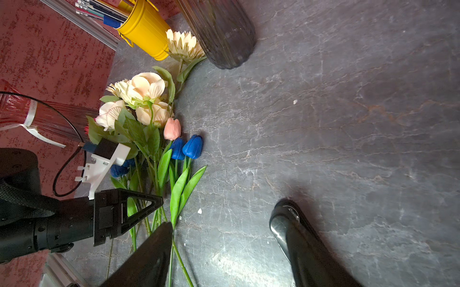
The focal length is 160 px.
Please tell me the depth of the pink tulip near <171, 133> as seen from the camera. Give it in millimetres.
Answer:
In camera coordinates, the pink tulip near <171, 133> has a depth of 336 millimetres.
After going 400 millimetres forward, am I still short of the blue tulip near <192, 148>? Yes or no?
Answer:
No.
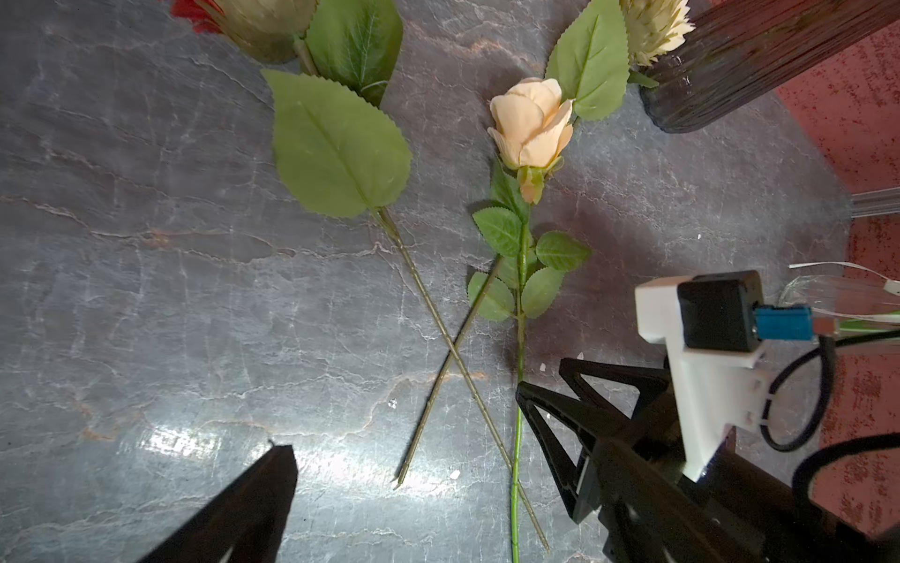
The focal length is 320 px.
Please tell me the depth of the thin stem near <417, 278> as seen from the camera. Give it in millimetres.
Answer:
In camera coordinates, the thin stem near <417, 278> has a depth of 241 millimetres.
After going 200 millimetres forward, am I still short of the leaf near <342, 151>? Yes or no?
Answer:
No.
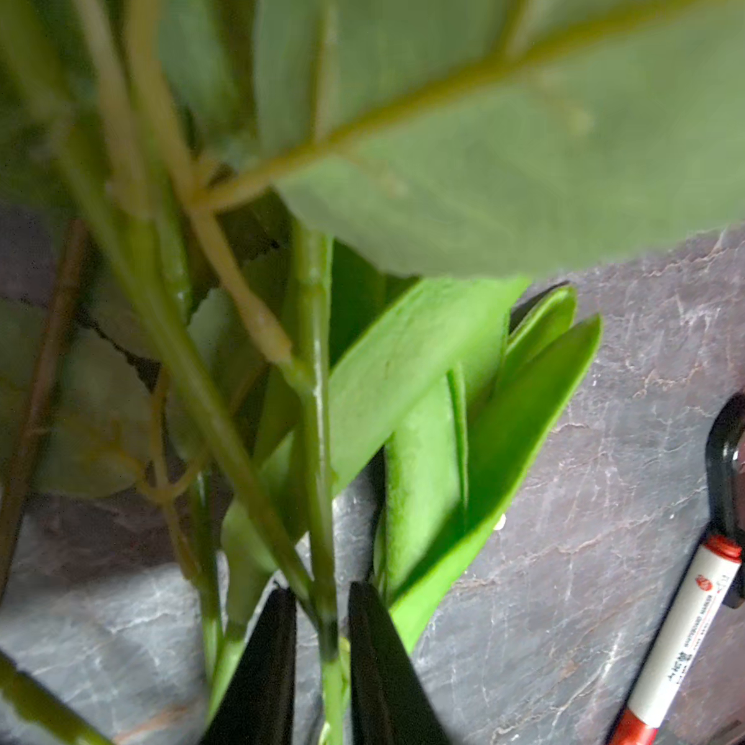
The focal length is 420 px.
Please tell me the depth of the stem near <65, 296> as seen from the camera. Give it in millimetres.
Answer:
In camera coordinates, the stem near <65, 296> has a depth of 75 millimetres.
